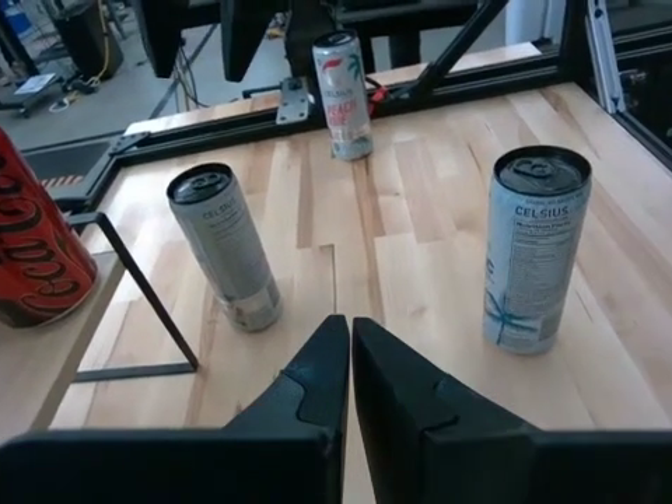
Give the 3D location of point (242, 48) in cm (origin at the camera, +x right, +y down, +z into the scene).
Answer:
(-5.5, -11.9, 26.2)

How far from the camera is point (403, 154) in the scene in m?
0.62

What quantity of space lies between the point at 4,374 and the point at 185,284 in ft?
0.84

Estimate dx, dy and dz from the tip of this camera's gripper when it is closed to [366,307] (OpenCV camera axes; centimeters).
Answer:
(2.4, 3.2, 31.9)

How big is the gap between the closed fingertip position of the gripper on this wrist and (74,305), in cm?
22.5

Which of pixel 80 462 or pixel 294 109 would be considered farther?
pixel 294 109

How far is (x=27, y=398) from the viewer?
22.7 centimetres

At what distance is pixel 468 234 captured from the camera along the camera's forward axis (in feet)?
1.57

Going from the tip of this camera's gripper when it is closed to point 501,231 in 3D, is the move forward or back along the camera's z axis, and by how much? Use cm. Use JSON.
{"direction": "forward", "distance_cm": 18.6}

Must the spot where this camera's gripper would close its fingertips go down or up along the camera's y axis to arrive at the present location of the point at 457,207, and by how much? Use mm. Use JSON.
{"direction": "up", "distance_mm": 69}

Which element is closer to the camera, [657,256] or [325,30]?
[657,256]

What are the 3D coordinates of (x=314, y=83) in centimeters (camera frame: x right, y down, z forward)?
(-3.4, -25.7, 69.3)

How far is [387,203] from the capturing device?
21.39 inches

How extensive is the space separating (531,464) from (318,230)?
0.49 m

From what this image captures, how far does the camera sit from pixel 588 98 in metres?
0.64

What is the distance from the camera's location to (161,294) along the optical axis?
49.1cm

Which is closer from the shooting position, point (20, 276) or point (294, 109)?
point (20, 276)

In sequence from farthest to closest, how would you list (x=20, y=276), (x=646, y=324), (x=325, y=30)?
1. (x=325, y=30)
2. (x=646, y=324)
3. (x=20, y=276)

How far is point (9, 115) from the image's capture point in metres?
3.56

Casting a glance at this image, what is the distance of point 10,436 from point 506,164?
31.8cm

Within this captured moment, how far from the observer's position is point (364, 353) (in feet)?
0.28

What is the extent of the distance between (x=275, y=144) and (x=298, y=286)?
317 millimetres

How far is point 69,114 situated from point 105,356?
11.742 feet

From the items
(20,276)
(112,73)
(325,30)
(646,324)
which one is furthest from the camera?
(112,73)

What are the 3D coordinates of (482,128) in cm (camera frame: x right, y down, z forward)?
(19.8, -16.8, 63.0)

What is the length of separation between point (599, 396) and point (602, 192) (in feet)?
0.82

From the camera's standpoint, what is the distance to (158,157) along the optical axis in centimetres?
73.4
